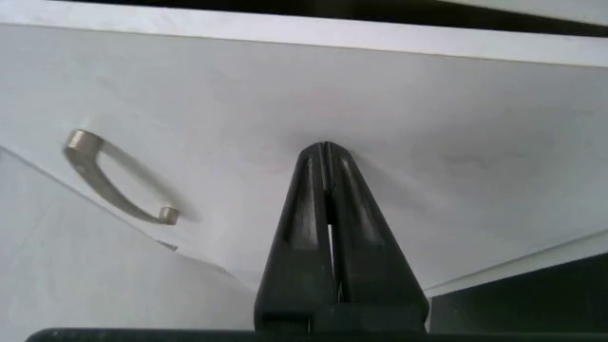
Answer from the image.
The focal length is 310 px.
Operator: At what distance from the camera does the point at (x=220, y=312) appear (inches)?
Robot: The depth is 32 inches.
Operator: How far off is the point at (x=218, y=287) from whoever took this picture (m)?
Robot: Somewhere near 0.83 metres.
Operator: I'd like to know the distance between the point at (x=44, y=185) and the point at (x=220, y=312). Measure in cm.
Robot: About 72 centimetres, straight-line.
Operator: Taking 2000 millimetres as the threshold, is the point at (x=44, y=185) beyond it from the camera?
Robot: No.
